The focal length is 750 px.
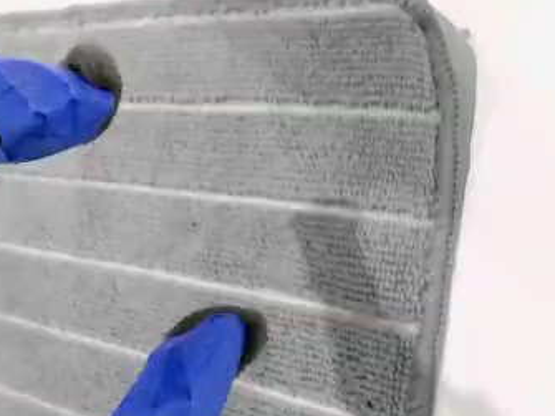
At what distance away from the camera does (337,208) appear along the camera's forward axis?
0.547 feet

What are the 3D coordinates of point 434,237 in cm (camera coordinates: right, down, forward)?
(3.4, 0.6, 16.1)

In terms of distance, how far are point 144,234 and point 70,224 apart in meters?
0.034

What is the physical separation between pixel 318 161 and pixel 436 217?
0.029 meters

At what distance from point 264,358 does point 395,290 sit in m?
0.041

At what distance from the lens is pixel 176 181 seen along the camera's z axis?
7.63 inches

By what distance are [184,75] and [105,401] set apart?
0.091 meters

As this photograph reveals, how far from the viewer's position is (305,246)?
0.171 metres

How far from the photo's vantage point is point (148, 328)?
19.7 centimetres

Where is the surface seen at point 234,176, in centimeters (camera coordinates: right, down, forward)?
(-1.0, -0.8, 18.3)

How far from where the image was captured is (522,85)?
0.159 meters

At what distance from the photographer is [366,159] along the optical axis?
0.163 meters

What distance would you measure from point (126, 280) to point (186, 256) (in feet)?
0.075

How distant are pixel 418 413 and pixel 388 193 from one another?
4.9 centimetres

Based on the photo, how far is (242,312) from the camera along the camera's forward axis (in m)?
0.183

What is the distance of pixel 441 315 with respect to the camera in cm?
16.3

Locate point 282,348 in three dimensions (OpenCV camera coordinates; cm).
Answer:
(0.1, 3.5, 18.2)

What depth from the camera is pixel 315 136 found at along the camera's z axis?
0.169 m
